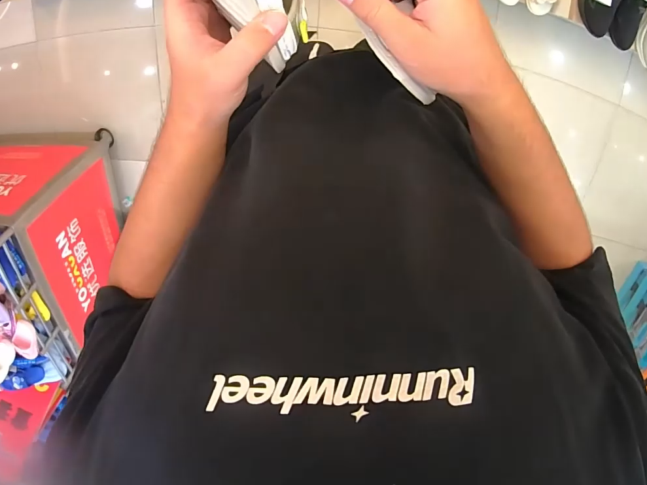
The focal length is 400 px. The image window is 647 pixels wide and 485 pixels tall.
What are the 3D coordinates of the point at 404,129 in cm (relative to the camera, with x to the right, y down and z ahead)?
(6.2, -8.4, 29.1)

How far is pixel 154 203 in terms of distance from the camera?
307mm

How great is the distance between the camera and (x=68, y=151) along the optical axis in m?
1.34

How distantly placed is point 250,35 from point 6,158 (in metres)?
1.67

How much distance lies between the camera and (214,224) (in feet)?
0.83

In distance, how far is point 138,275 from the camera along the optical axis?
1.092 feet

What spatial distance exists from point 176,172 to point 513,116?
0.821 ft

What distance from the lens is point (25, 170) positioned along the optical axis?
120.0 cm

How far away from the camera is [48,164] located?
1224mm

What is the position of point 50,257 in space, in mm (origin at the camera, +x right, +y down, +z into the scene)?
(-945, 44, 1171)

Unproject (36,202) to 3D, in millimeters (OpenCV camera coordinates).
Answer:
(-937, -146, 1078)

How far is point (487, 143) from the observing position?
0.28 metres

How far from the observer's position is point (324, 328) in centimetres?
18.3

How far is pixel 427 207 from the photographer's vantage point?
228mm
